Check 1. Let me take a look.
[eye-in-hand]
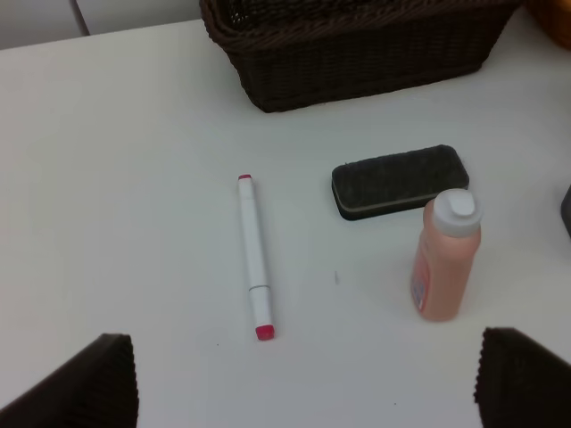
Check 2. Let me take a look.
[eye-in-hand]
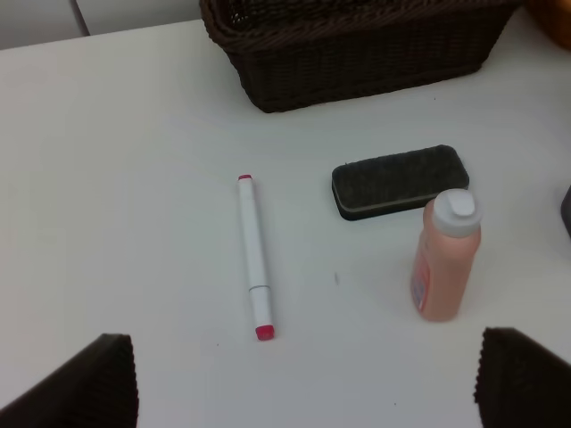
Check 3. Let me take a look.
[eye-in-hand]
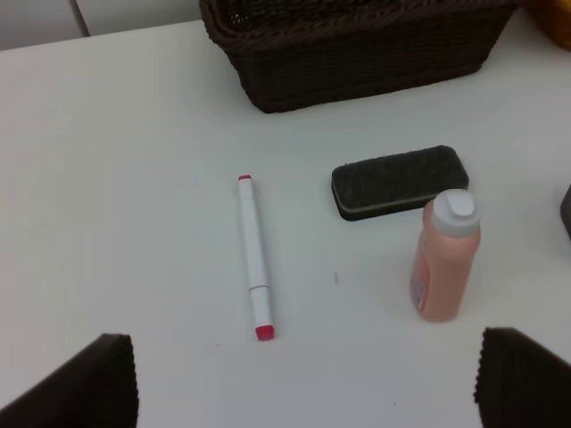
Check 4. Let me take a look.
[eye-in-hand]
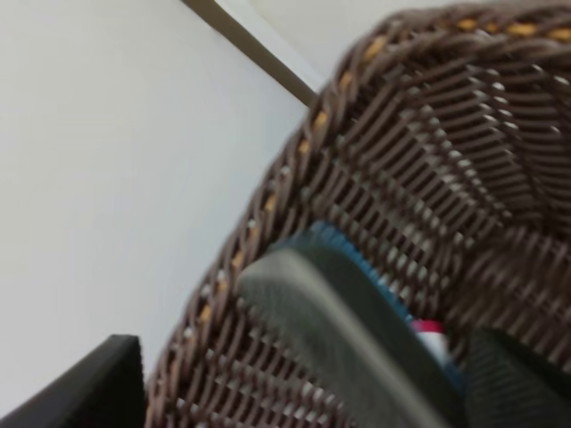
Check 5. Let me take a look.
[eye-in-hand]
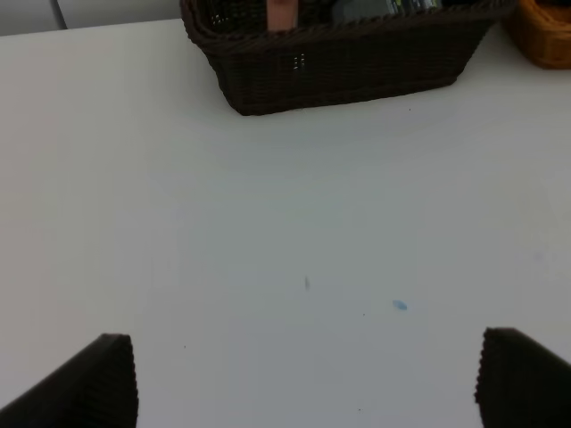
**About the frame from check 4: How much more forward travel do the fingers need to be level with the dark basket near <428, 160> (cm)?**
The dark basket near <428, 160>: 10.0 centimetres.

